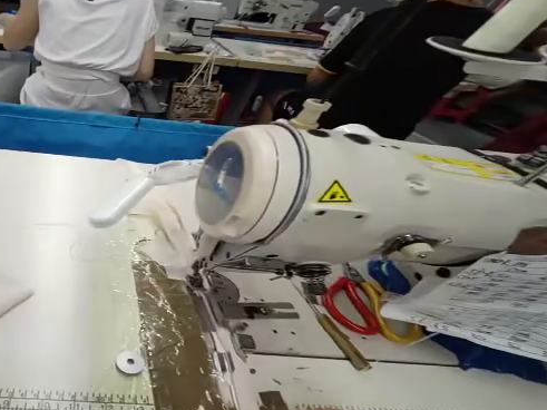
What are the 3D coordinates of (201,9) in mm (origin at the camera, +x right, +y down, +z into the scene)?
(-247, -966, 1397)

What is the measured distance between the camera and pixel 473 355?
0.493m

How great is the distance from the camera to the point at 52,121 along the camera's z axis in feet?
2.358

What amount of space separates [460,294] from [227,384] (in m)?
0.209

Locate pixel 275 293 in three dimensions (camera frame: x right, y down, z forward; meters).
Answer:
(0.004, 0.136, 0.459)

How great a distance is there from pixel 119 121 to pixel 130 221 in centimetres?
49.6

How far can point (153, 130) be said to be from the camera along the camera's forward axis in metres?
0.862

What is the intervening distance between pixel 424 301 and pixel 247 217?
0.209 meters

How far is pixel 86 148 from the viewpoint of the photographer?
2.568 ft

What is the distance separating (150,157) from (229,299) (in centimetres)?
61.3

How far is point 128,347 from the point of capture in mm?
300

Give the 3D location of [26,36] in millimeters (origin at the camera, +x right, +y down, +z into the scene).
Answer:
(-716, -730, 951)

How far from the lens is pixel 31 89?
1.045 meters

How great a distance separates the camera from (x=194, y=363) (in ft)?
1.061

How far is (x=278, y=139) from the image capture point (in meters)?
0.255

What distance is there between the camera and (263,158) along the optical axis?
0.247 m
